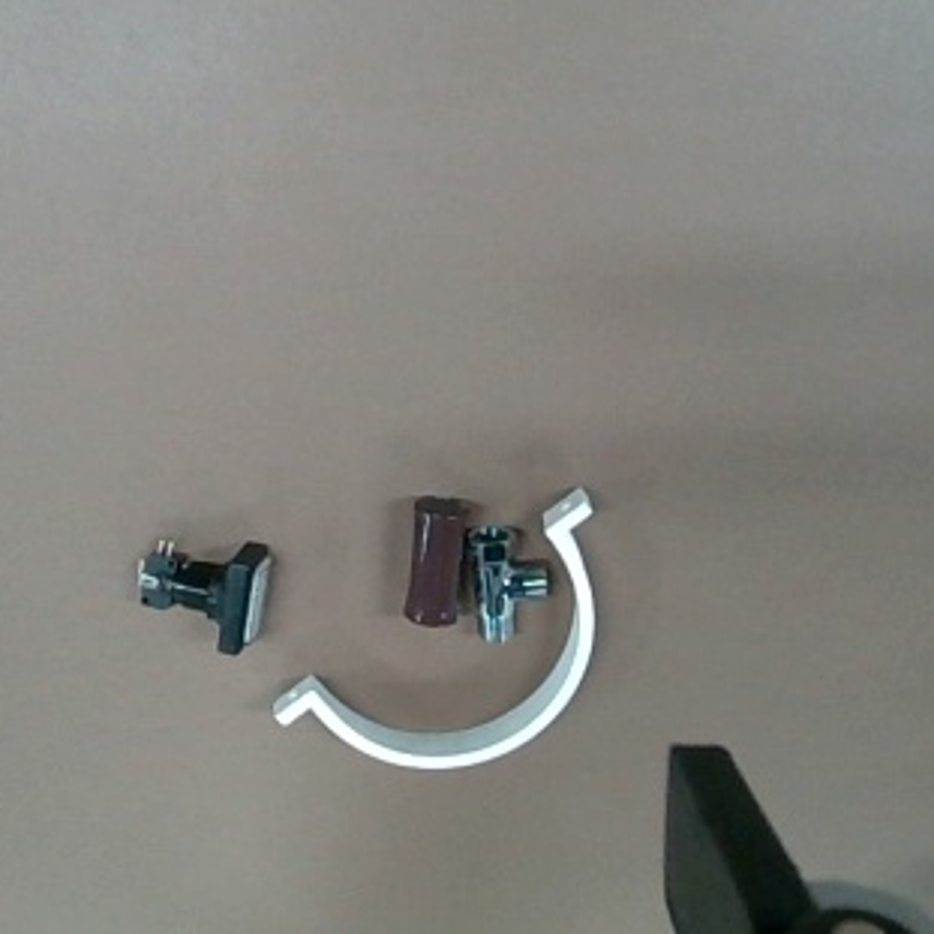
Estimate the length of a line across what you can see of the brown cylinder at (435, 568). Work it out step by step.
Physical size ≈ 6.4 cm
Edges: (430, 626), (443, 501)
Size in the image = √((443 - 430)² + (626 - 501)²) = 126 px
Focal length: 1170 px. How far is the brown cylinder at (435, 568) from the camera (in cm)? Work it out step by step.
Depth = focal length × physical size / size in the image = 1170 × 6.4 / 126 = 59.4 cm
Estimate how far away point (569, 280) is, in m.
0.58
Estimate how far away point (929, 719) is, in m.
0.63
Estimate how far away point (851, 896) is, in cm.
65.5
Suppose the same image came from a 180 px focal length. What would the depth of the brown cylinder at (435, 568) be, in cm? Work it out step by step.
Depth = focal length × physical size / size in the image = 180 × 6.4 / 126 = 9.1 cm
